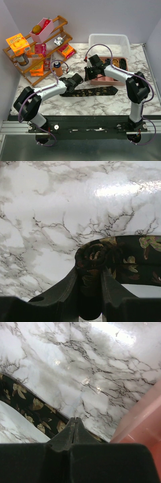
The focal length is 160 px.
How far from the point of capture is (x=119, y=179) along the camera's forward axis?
169 millimetres

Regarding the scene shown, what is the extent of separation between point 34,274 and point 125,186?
20.2cm

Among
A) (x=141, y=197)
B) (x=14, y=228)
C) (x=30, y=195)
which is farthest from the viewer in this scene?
(x=14, y=228)

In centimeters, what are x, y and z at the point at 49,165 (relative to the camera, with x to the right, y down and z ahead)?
(-3.9, -9.6, 21.1)

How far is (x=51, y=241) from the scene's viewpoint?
0.24 meters

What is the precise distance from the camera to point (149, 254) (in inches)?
6.25

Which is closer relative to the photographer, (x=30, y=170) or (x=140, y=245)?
(x=140, y=245)

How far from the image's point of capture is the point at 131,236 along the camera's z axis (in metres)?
0.17

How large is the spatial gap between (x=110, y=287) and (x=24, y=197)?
0.673 ft

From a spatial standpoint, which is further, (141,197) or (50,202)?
(50,202)

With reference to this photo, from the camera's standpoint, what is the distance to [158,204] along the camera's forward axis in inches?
6.10

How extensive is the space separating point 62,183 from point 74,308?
0.16 meters

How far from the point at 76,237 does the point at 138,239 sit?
0.275ft

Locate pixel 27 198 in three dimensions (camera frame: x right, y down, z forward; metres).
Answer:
(-0.077, -0.062, 0.242)

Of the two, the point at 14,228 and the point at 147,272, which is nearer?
the point at 147,272

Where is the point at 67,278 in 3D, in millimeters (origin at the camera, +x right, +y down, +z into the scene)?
(-9, 26, 110)

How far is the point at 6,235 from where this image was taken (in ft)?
0.94

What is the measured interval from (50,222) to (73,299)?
0.15 m

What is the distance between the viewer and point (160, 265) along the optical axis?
15.9cm

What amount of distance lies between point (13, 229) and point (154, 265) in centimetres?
22.5

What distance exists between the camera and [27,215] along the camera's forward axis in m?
0.25

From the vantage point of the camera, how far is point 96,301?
0.392 feet

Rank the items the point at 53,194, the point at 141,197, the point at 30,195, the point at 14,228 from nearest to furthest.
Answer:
1. the point at 141,197
2. the point at 53,194
3. the point at 30,195
4. the point at 14,228
